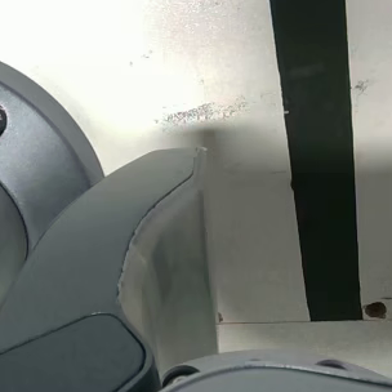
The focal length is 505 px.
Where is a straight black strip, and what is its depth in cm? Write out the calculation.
Pixel: (319, 121)
Endpoints: (283, 106), (349, 102)
Span in pixels = √((349 - 283)² + (106 - 102)²) = 66 px
Physical span ≈ 1.9 cm
Distance = focal length × physical span / span in pixels = 505 × 1.9 / 66 = 14.5 cm
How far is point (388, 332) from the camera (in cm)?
19.7
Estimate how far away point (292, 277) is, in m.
0.190
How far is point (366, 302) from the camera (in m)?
0.190
